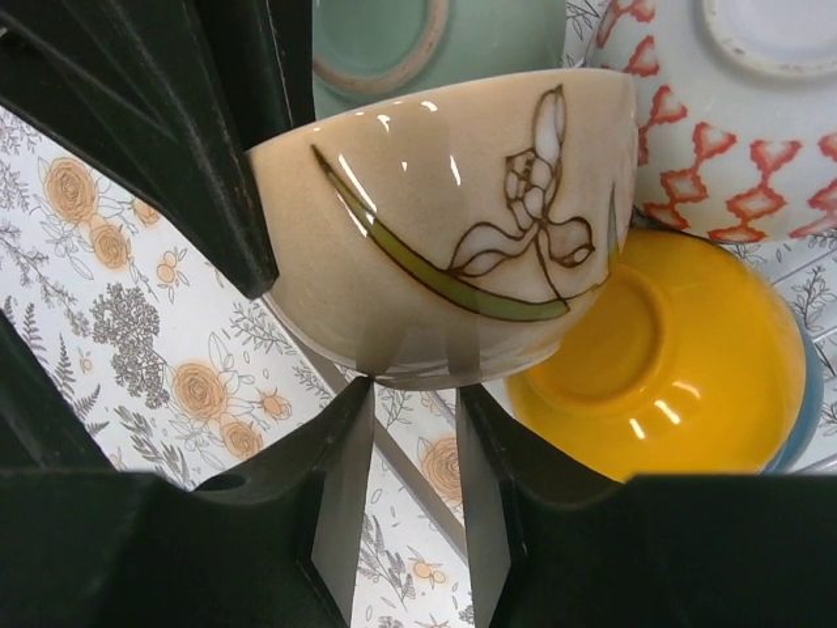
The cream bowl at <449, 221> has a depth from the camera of 4.0 in.
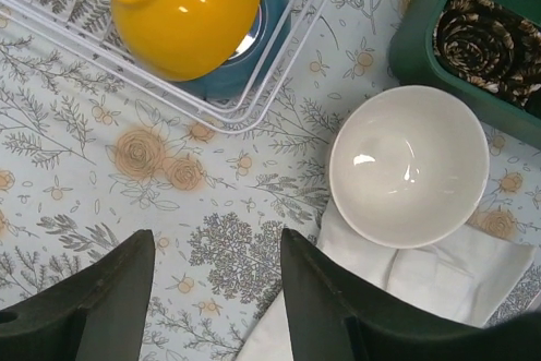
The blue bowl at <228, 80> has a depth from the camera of 12.0 in.
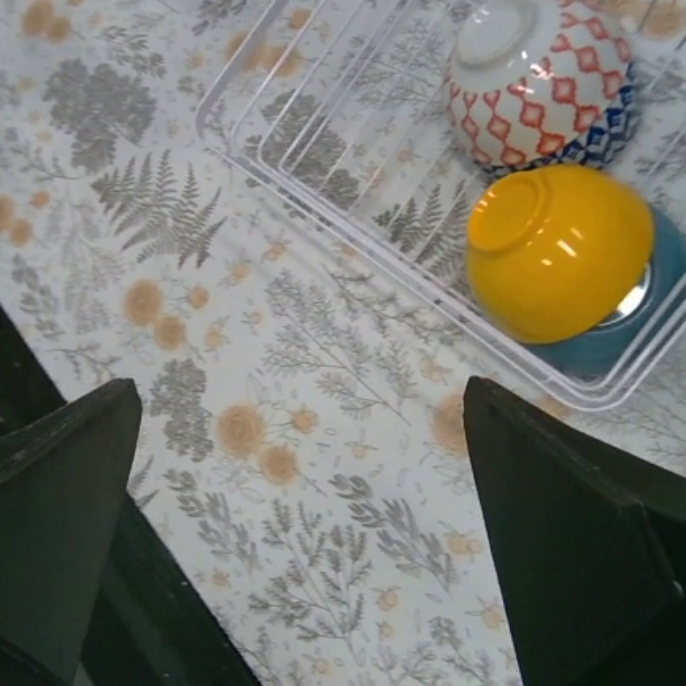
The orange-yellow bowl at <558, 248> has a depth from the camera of 13.0 in.
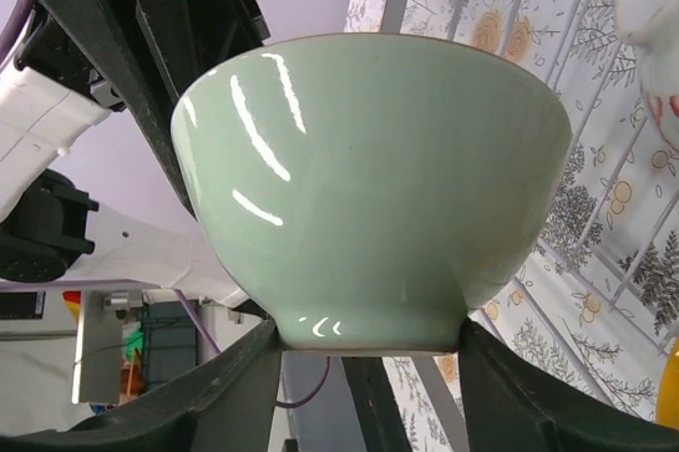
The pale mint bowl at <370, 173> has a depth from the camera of 4.2 in.
